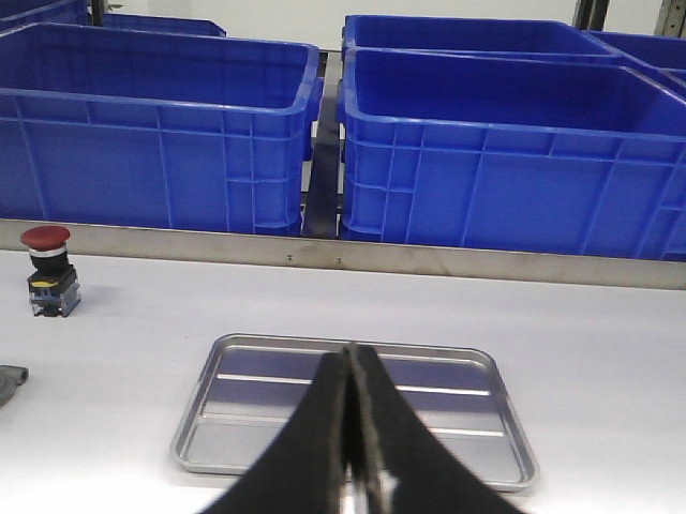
> What advance is still needed to bring the fingertips level with the red push-button at <48, 271> (cm)?
30.2 centimeters.
> Align with the red push-button at <48, 271>: left or right?
Left.
